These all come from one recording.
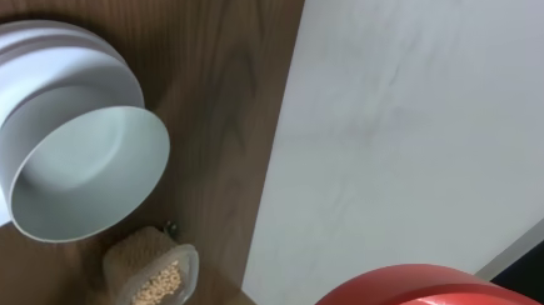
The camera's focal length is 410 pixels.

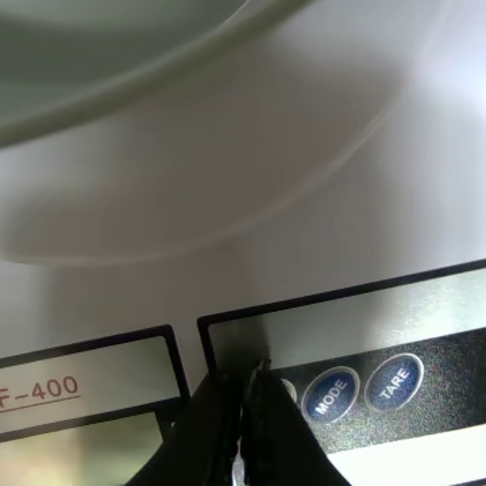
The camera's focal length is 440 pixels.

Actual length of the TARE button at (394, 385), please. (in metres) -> 0.015 metres
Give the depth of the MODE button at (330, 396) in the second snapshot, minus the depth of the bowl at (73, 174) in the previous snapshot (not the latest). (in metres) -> -0.227 metres
